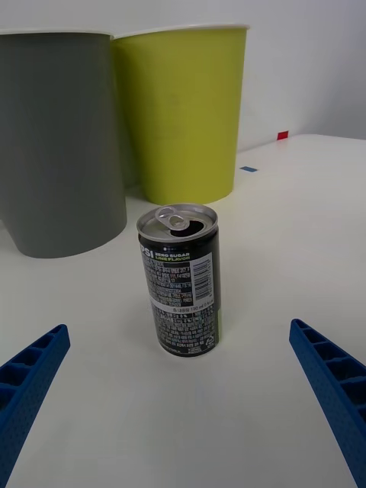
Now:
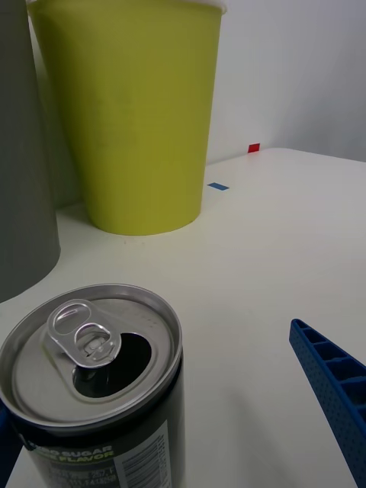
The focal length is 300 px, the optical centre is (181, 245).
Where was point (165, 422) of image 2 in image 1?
[211, 253]
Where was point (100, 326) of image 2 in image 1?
[179, 217]
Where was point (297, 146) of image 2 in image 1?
[326, 132]
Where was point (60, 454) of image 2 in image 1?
[168, 256]
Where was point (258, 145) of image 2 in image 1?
[286, 132]
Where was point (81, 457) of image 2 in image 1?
[177, 258]
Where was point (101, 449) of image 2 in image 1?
[185, 254]
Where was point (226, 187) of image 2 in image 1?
[256, 170]
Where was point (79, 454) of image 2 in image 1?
[176, 255]
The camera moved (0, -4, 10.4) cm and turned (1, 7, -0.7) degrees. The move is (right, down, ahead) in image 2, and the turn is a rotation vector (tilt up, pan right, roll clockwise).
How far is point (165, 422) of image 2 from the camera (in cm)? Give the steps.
In image 1: (211, 253)
Lens distortion: small
Corrected for the turn = (211, 253) rotated by (-1, -7, 0.7) degrees = (174, 258)
Shift in y = 258 - 422 = -164 px
Pixels from centre = 258 - 245 = 13 px
Depth = (focal length * move down - pixels from centre * move ahead) / shift = (300 * (-4) - 13 * 10.4) / (-164) = (-1200 - 135.2) / (-164) = -1335.2 / (-164) = 8.1 cm
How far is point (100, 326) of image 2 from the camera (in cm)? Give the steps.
In image 1: (179, 217)
Lens distortion: small
Corrected for the turn = (179, 217) rotated by (-1, -7, 0.7) degrees = (142, 222)
Shift in y = 222 - 326 = -104 px
Pixels from centre = 222 - 245 = -23 px
Depth = (focal length * move down - pixels from centre * move ahead) / shift = (300 * (-4) - (-23) * 10.4) / (-104) = (-1200 - (-239.2)) / (-104) = -960.8 / (-104) = 9.2 cm
